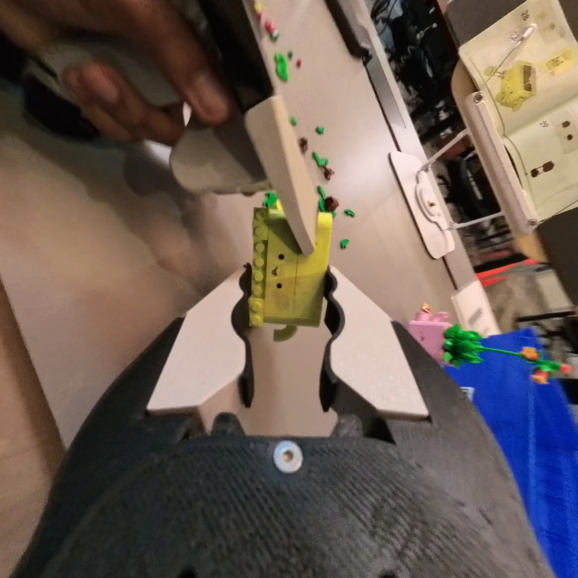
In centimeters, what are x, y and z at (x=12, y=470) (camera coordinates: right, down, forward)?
(-12.0, 7.9, 10.6)

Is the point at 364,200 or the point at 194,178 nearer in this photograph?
the point at 194,178

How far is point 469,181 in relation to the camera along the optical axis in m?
1.767

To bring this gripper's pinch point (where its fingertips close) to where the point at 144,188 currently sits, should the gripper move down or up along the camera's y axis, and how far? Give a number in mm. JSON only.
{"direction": "up", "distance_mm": 56}

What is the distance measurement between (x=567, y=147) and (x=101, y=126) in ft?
1.691

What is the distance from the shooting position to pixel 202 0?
0.254 ft

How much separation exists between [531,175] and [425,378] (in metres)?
0.442

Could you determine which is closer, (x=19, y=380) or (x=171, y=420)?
(x=171, y=420)

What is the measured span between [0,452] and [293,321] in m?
0.142

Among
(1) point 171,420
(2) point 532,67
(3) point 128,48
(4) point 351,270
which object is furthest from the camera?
(2) point 532,67

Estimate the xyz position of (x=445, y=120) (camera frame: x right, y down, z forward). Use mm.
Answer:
(1063, -1145, 1645)

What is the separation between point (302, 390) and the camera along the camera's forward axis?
0.205 m

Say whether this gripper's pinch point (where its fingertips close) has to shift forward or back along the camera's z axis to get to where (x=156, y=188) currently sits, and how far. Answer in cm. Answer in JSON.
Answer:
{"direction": "forward", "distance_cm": 2.1}

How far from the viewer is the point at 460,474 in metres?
0.051

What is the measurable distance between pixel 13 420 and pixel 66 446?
0.082 ft

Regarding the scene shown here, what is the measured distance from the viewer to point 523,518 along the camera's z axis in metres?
0.045

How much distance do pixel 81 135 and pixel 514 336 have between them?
505 mm

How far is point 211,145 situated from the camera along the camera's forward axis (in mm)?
108

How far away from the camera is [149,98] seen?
119mm

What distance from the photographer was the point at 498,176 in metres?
0.353

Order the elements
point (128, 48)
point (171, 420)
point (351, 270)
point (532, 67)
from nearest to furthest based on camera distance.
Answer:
point (171, 420) → point (128, 48) → point (351, 270) → point (532, 67)

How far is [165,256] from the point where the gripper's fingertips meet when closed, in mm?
86

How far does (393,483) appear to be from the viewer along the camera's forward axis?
0.152ft

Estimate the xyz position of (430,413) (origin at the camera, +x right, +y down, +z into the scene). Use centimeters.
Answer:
(3.6, 3.2, 6.2)

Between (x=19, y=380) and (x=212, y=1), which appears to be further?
(x=19, y=380)

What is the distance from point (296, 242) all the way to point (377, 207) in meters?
0.306

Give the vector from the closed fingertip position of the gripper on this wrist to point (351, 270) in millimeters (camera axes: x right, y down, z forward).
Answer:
(76, -8, 141)
